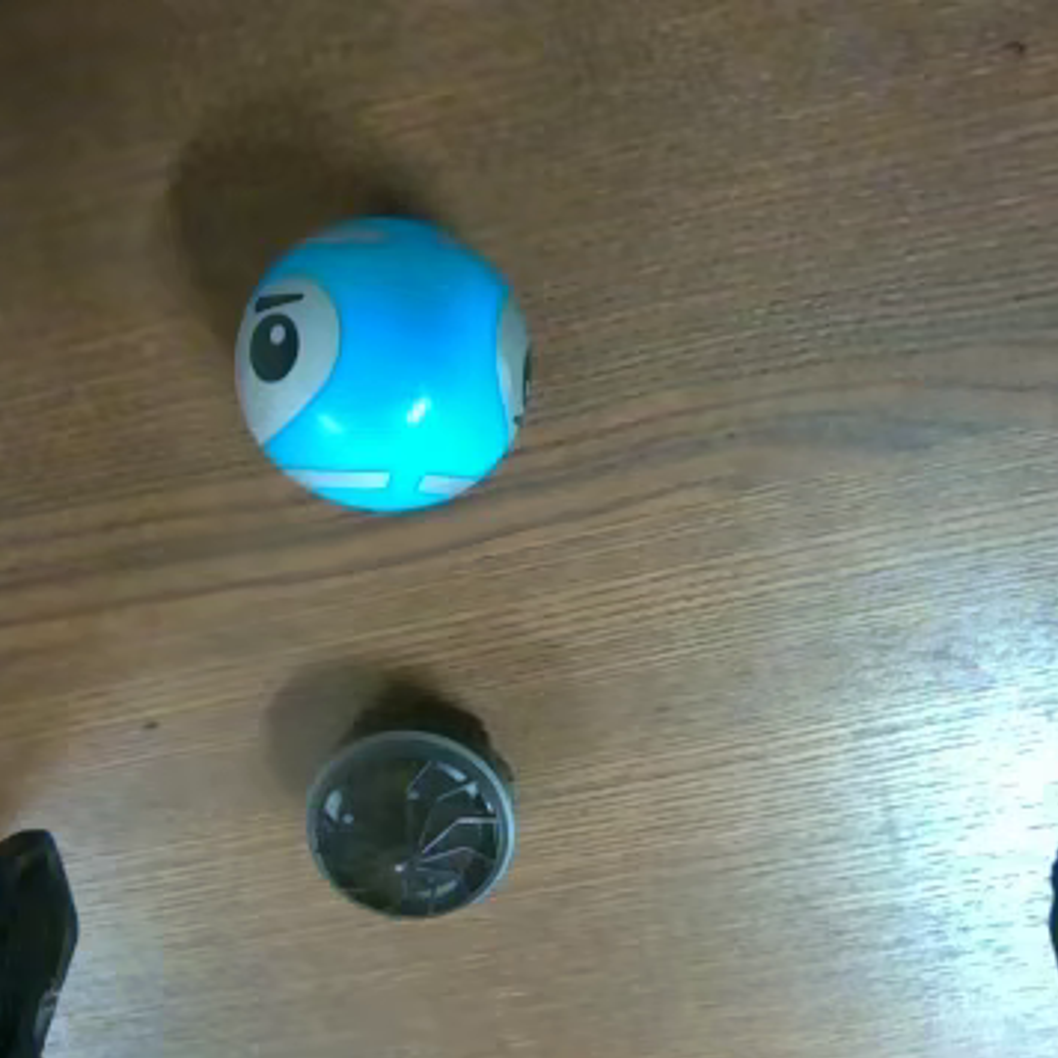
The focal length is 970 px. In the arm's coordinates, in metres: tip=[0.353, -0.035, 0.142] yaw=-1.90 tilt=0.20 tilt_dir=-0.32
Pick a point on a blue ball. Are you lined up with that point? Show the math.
Blue ball: pixel (381, 352)
Going straight down, the gripper lands at: (540, 534)
Offset right in the picture ≈ -0.029 m
Offset up in the picture ≈ 0.048 m
Picture right, in the arm's axes = (cos(yaw), sin(yaw)) = (cos(-1.90), sin(-1.90)) = (-0.323, -0.946)
Picture up, in the arm's axes = (-sin(yaw), cos(yaw)) = (0.946, -0.323)
Move = offset right · picture right + offset up · picture up = -0.029 · (-0.323, -0.946) + 0.048 · (0.946, -0.323) = (0.055, 0.012) m
Goal = tip + move = (0.353, -0.035) + (0.055, 0.012) = (0.408, -0.023) m
Distance to move = √(0.055² + 0.012²) = 0.056 m
Lined up (within 0.02 m)? 0.056 ≥ 0.02, so no
